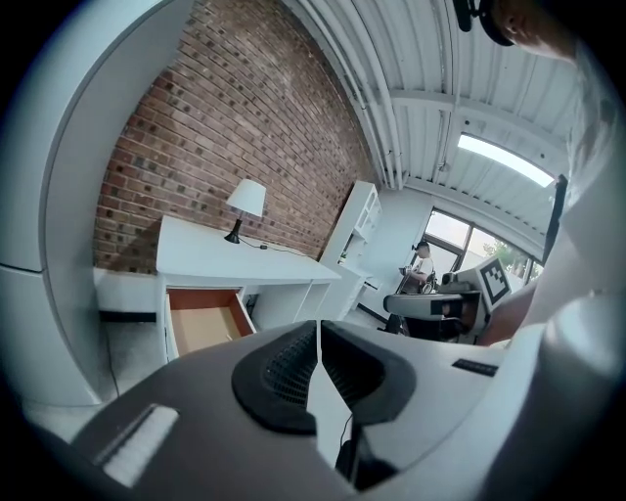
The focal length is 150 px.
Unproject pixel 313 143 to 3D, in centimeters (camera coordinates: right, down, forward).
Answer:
(-0.7, -97.4, 120.7)

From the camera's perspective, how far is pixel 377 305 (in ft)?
8.590

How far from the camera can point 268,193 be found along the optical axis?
3.620 ft

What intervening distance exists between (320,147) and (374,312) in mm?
2836

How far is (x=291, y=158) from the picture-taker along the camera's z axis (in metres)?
1.117

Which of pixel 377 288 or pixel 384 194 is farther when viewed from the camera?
pixel 384 194

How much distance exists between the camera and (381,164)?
2237 millimetres

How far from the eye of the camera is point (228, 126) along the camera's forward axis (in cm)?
66.8

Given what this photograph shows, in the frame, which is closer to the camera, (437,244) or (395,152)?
(395,152)

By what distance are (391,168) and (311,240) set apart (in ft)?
6.211

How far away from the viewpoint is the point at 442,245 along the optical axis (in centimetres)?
237.8

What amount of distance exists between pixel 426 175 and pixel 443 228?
43.56 inches

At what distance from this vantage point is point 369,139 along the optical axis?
181.5 cm

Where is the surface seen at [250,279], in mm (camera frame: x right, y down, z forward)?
(-245, 123, 538)

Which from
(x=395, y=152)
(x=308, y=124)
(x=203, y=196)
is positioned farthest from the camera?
(x=395, y=152)

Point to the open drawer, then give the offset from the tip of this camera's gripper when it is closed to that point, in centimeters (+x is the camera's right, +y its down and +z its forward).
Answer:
(203, 324), offset (-44.5, 25.1, 35.5)

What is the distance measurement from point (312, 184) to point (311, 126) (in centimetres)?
54.9

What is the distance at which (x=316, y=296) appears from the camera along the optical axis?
4.261ft
